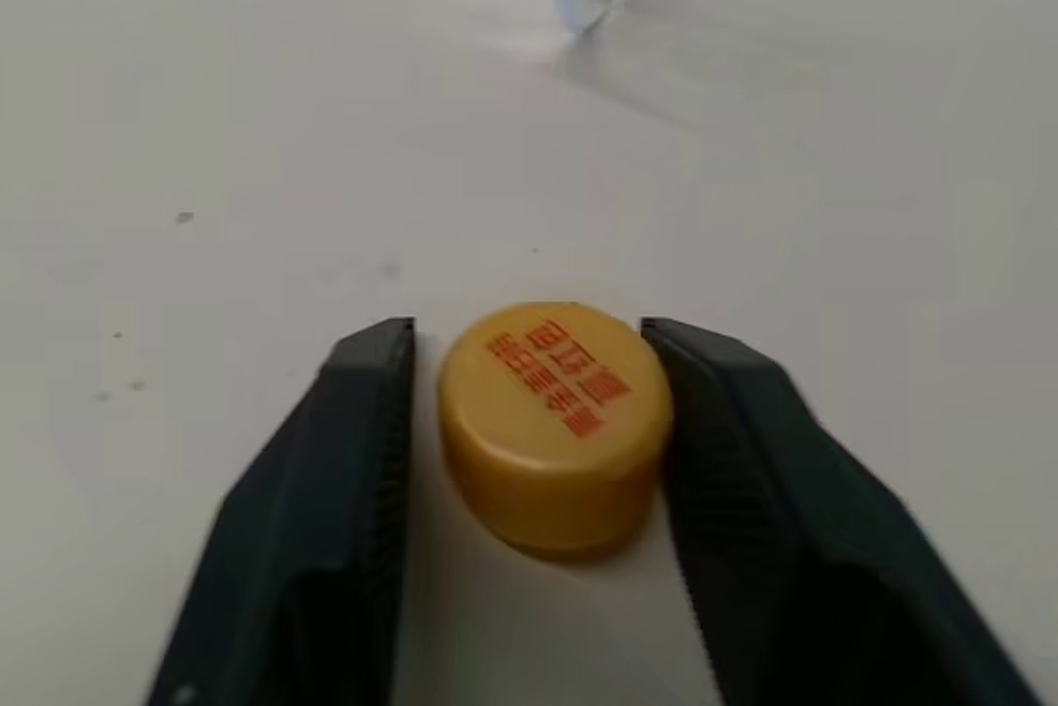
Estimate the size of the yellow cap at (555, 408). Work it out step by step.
Real size ≈ 3.3 cm
Endpoints: (555, 302), (555, 561)
Size in pixels = 561 - 302 = 259 px
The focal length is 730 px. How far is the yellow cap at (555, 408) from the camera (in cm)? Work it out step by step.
Depth = focal length * real size / size in pixels = 730 * 3.3 / 259 = 9.3 cm
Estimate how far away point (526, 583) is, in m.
0.092
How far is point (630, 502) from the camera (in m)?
0.091
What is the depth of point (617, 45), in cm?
15.7
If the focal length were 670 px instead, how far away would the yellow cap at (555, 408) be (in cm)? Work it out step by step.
Depth = focal length * real size / size in pixels = 670 * 3.3 / 259 = 8.5 cm
